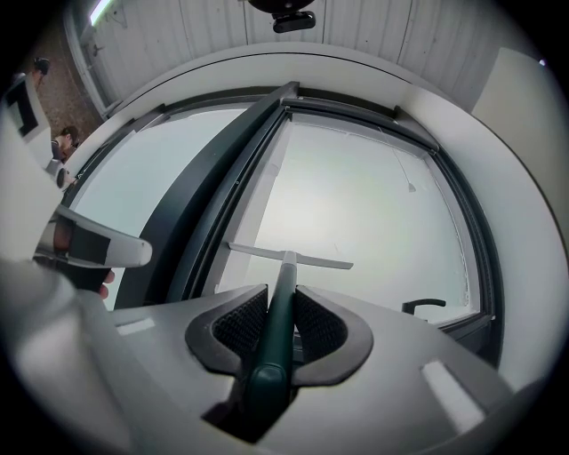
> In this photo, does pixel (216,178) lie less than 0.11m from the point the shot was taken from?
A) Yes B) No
B)
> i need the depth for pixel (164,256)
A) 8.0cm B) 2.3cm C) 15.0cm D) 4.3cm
C)
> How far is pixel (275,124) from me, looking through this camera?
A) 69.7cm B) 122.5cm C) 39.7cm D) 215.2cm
C)
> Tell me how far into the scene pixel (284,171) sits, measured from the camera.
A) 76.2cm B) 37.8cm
B)
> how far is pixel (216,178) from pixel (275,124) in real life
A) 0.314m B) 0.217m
A)
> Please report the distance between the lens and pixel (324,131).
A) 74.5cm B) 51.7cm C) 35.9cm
B)
